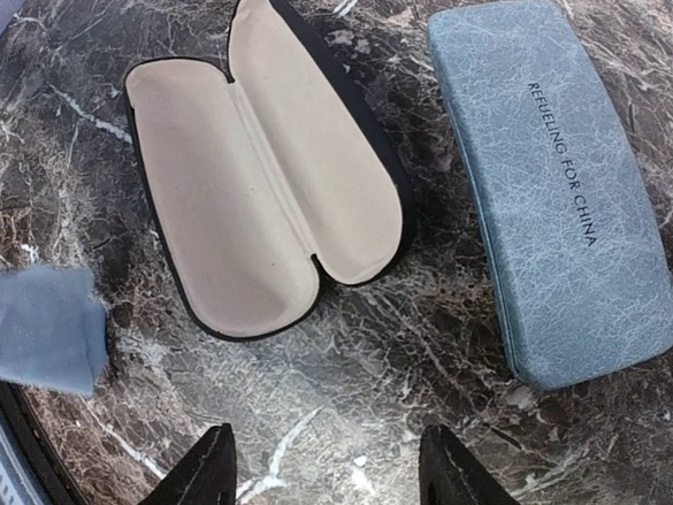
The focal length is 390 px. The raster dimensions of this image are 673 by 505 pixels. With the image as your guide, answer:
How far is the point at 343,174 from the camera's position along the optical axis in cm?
15.7

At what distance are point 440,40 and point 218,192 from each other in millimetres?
118

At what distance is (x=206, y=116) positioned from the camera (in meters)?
0.19

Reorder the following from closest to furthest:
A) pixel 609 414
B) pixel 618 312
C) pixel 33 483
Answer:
pixel 618 312 → pixel 609 414 → pixel 33 483

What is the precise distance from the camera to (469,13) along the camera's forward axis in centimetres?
14.3

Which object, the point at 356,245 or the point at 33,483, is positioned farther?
the point at 33,483

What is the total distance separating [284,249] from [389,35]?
0.13 metres

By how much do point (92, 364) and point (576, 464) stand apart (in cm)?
25.1

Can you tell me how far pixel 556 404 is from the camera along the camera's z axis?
144 mm

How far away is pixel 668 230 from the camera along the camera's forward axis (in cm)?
14.0

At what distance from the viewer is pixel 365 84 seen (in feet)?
0.62

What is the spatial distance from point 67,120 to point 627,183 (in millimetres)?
357

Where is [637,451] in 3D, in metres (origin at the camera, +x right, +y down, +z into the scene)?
(0.138, 0.091, 0.129)

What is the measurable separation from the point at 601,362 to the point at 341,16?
0.21 metres

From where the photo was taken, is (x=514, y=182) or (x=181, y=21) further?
(x=181, y=21)

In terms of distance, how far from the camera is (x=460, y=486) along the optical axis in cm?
6.8

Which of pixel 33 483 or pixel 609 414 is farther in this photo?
pixel 33 483

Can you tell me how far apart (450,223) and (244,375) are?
119 millimetres

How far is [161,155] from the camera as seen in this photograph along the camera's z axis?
0.16 metres

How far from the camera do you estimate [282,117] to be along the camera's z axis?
7.17 inches

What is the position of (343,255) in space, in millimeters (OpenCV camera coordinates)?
(3, 1, 163)

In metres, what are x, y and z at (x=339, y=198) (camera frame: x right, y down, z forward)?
(0.001, -0.023, 0.164)

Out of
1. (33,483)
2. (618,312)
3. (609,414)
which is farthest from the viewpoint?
(33,483)
